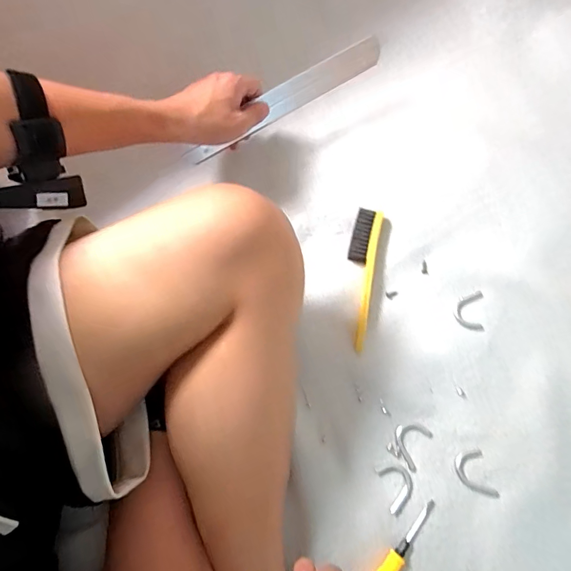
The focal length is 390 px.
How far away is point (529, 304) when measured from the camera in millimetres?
459

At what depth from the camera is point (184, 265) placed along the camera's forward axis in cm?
29.3

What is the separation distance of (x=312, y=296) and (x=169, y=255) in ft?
0.670

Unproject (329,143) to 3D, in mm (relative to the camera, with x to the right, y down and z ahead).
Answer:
(58, -187, 513)

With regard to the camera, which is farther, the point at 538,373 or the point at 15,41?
the point at 538,373

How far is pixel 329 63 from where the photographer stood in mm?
460

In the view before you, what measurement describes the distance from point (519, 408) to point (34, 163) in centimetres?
53.2

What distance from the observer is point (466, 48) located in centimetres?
54.5

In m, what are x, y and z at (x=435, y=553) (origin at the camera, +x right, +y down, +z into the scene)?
(0.147, 0.263, 0.384)

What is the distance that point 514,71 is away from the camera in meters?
0.536

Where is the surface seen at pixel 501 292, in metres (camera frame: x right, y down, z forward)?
(0.256, 0.008, 0.464)

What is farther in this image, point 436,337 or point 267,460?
point 436,337

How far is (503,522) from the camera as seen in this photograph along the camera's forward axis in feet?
1.295

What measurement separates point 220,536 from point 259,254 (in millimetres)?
239

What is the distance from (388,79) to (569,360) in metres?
0.416

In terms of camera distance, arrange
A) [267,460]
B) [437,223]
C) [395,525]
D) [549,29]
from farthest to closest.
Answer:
[549,29]
[437,223]
[395,525]
[267,460]

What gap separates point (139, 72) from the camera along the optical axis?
48.7 centimetres

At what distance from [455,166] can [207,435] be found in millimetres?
439

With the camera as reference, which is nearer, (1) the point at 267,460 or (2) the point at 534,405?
(1) the point at 267,460

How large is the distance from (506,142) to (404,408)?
37.4cm

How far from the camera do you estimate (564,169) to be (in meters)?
0.502

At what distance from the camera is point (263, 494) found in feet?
1.133

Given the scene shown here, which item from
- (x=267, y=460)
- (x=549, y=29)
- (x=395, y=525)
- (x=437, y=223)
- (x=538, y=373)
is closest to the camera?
(x=267, y=460)
